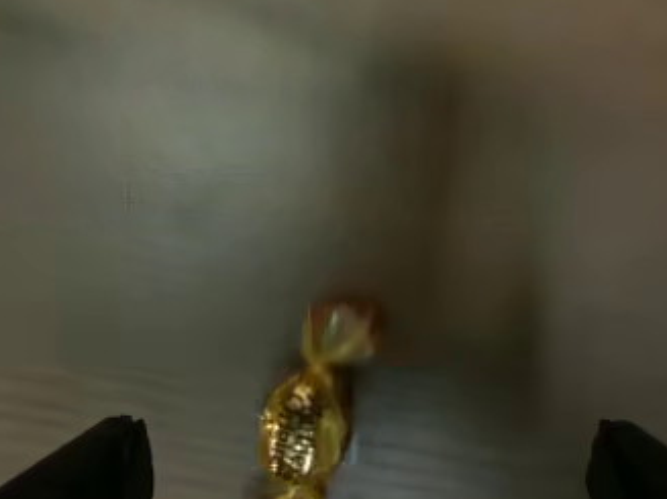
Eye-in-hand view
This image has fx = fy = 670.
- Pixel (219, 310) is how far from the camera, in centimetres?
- 16.0 centimetres.
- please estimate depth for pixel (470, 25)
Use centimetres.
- 14.7 centimetres.
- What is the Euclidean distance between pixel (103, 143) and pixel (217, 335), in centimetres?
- 5.2 centimetres.
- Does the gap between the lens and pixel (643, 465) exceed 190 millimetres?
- No.
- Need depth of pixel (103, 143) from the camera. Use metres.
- 0.158 metres.
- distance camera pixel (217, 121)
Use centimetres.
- 15.5 centimetres.
